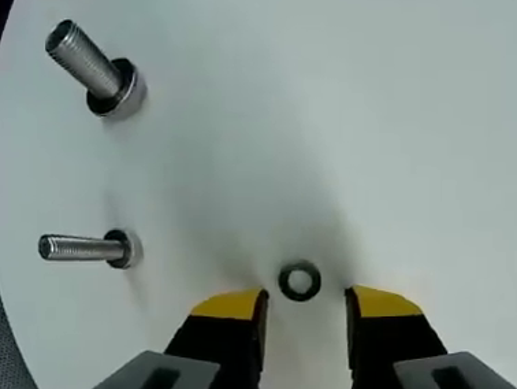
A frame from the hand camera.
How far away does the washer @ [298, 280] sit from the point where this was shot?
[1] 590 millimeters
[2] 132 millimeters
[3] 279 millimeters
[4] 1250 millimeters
[2]
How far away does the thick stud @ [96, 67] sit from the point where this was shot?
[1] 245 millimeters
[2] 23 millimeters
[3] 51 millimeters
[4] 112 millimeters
[4]
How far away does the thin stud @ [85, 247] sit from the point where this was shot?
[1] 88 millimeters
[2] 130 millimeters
[1]
